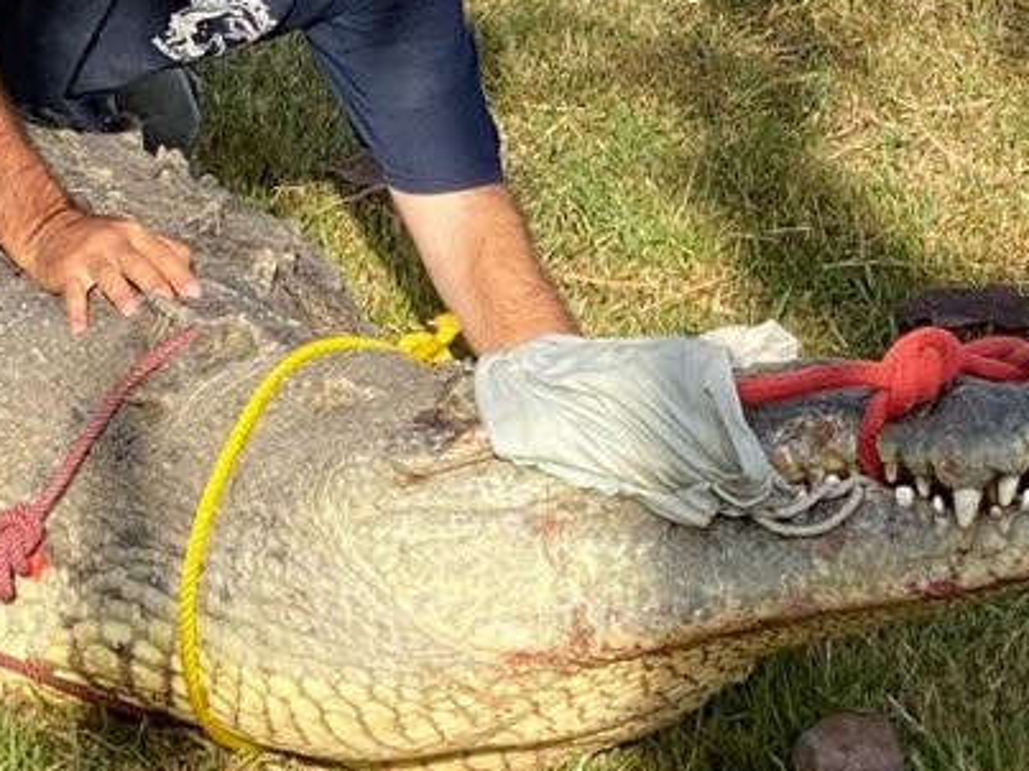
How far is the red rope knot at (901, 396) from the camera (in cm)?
291.0
